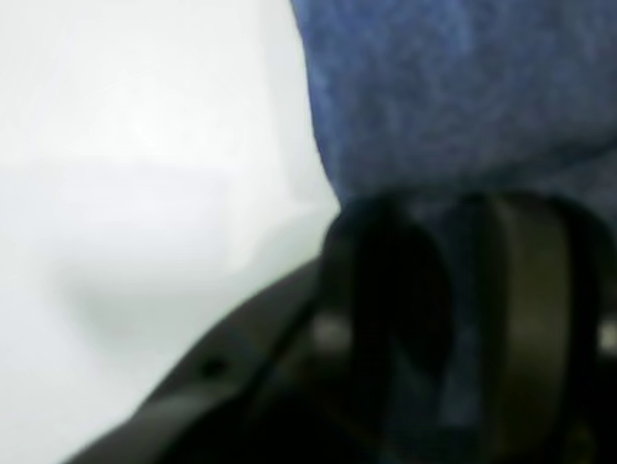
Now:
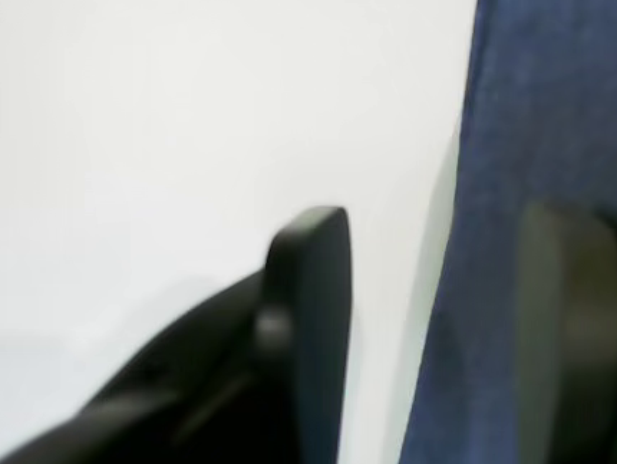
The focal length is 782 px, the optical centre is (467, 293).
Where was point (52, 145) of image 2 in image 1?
out of view
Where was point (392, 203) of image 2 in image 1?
out of view
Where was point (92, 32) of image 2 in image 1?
out of view
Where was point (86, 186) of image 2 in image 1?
out of view
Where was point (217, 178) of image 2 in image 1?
out of view
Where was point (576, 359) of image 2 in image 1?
on the gripper
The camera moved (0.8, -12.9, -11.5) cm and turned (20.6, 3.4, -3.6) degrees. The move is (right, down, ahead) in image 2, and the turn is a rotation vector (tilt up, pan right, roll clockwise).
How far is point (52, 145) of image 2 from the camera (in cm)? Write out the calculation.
Match in image 1: out of view, so can't triangulate
Depth ≈ 19.2 cm
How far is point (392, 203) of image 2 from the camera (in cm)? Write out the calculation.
Match in image 1: out of view, so can't triangulate
Depth ≈ 19.8 cm
